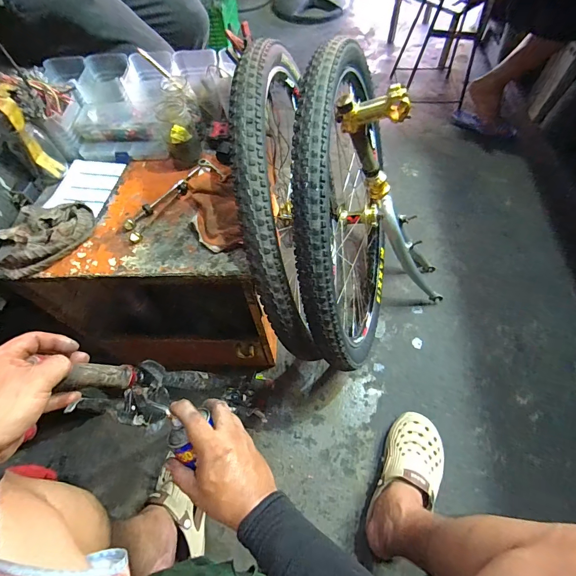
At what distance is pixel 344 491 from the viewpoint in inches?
31.38

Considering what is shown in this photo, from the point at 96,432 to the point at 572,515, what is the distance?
113.4 centimetres

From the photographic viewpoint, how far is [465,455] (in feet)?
2.679

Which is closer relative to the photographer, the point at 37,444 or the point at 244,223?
the point at 244,223

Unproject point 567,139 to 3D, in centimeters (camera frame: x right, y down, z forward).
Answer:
(93.4, -49.6, 116.5)

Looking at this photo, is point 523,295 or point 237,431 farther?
point 523,295

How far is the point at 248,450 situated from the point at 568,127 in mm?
1425

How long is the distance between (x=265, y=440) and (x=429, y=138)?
129.4cm

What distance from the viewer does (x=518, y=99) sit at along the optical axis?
129.3 centimetres

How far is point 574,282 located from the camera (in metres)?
1.048

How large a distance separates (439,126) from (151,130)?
1.233 metres

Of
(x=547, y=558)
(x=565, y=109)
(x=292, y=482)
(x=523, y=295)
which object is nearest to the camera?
(x=547, y=558)

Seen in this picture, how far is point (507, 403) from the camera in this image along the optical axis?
34.73 inches

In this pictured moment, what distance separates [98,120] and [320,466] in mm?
881

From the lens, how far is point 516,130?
1.303 metres

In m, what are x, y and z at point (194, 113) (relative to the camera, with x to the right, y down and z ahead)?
(-0.175, -0.326, 0.650)

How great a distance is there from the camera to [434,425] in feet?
2.684

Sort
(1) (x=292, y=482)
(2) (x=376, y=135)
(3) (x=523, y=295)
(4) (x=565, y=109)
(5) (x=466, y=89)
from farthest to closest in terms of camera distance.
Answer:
(5) (x=466, y=89) → (4) (x=565, y=109) → (3) (x=523, y=295) → (2) (x=376, y=135) → (1) (x=292, y=482)

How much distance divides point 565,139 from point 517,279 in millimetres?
549

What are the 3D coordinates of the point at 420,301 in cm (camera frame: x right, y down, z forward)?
(38.6, 3.8, 101.1)

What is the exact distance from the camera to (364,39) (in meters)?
1.790

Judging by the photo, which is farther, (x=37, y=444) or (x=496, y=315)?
(x=496, y=315)

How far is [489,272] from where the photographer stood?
106.3 cm
